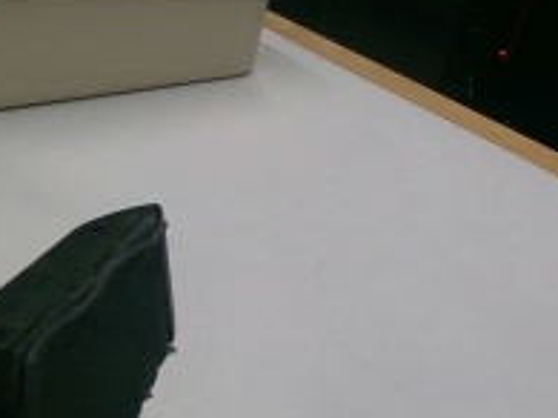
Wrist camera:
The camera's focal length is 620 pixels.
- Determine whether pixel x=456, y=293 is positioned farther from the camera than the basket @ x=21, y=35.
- no
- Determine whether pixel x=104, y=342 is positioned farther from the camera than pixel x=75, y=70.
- no
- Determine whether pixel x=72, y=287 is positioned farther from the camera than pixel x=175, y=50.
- no
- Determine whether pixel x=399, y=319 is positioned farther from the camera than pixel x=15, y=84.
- no
